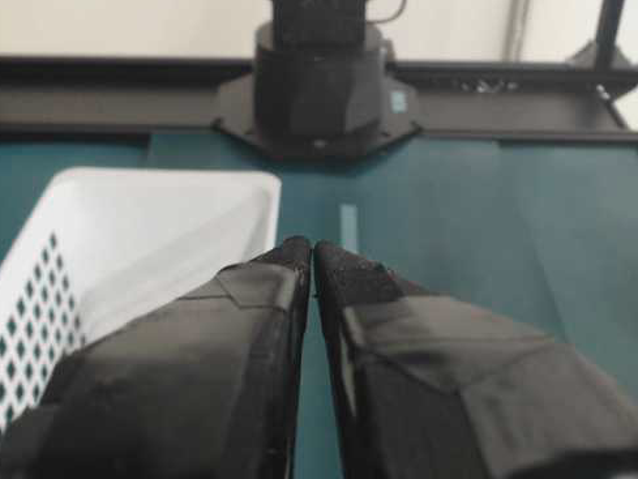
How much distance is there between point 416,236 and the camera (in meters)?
0.659

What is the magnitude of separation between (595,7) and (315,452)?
1.237 metres

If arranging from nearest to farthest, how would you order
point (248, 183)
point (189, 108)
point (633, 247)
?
point (248, 183)
point (633, 247)
point (189, 108)

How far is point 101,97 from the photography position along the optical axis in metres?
0.890

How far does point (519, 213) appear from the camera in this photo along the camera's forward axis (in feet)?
2.264

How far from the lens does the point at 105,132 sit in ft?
2.639

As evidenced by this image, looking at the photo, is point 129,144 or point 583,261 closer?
point 583,261

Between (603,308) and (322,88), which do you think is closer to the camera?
(603,308)

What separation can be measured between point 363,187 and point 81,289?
0.918 feet

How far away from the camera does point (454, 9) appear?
1469 millimetres

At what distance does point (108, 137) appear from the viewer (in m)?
0.806

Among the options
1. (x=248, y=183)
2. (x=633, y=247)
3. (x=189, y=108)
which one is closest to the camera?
(x=248, y=183)

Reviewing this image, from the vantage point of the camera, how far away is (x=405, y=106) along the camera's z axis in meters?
0.838

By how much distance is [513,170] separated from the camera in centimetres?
75.4

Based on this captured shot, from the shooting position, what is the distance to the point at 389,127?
79.8 cm

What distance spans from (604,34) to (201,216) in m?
0.606

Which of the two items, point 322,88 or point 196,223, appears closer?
point 196,223

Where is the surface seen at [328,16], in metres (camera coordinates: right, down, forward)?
(0.008, -0.199, 0.734)

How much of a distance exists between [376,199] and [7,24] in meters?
1.083

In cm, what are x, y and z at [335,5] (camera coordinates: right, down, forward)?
(1.5, -20.7, 72.8)

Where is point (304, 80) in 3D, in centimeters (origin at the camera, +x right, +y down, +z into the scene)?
(-1.3, -14.4, 75.0)

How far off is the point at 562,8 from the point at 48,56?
931 mm

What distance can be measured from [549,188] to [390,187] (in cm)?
14.0
